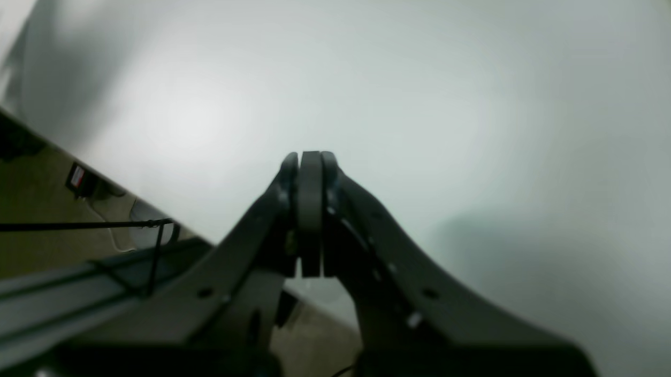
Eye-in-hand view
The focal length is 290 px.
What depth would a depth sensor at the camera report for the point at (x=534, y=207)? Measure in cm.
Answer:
13.8
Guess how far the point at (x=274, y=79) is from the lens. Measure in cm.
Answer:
16.7
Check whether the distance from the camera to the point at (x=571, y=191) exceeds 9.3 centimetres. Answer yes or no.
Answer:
Yes.
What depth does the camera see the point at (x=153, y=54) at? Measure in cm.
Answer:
18.5
